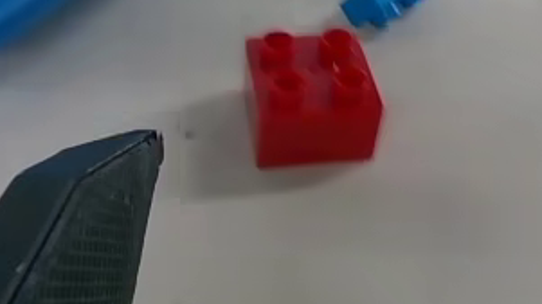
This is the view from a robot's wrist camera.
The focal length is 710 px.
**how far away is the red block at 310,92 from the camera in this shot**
17.9 cm

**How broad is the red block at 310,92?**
3.3 cm

